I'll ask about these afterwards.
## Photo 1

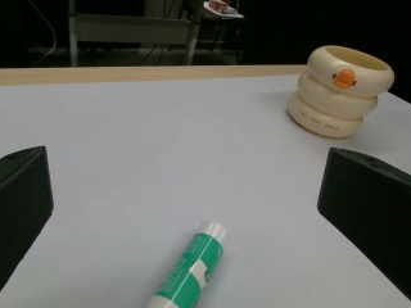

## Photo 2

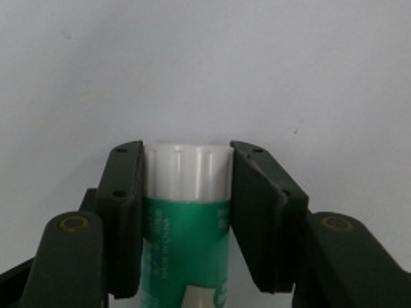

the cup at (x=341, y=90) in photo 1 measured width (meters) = 0.100
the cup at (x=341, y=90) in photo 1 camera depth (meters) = 0.342
